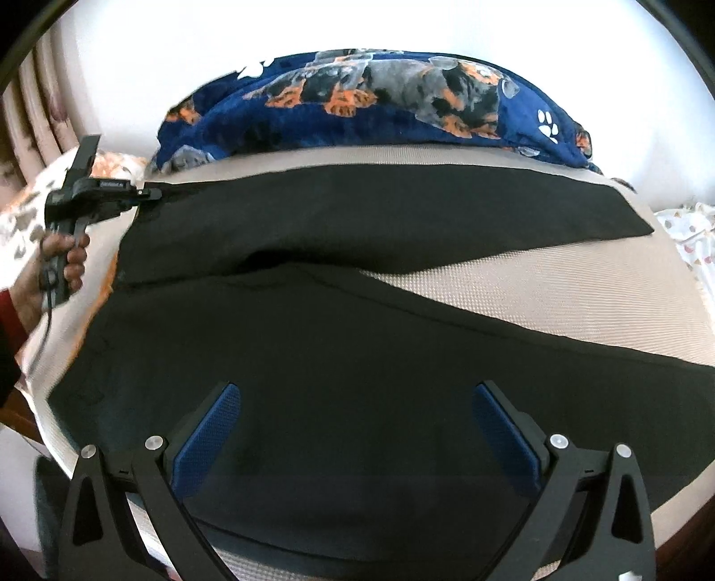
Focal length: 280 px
- Say the depth of point (417, 184). Use m. Answer in JSON.
- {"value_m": 0.285}
- What distance separates point (306, 351) from the camera? Use m. Answer in JSON.
- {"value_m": 0.174}
- Which has the larger distance to the camera, point (313, 100) or point (364, 279)? Answer in JSON.
- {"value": "point (313, 100)"}
- How far is point (140, 200) from me, looking through this camera? Use m. Answer in JSON.
- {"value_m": 0.285}
- Any idea how far point (306, 351) is from point (417, 184)? Use m. Answer in JSON.
- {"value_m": 0.223}
- How far from the camera would you say point (322, 356) is? Use m. Answer in JSON.
- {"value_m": 0.172}
- what's the real distance point (322, 356) to point (313, 100)
Use m. Answer in JSON.
- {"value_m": 0.365}
- How much is the distance from point (140, 200) to point (364, 279)? Use m. Answer in JSON.
- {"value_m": 0.349}
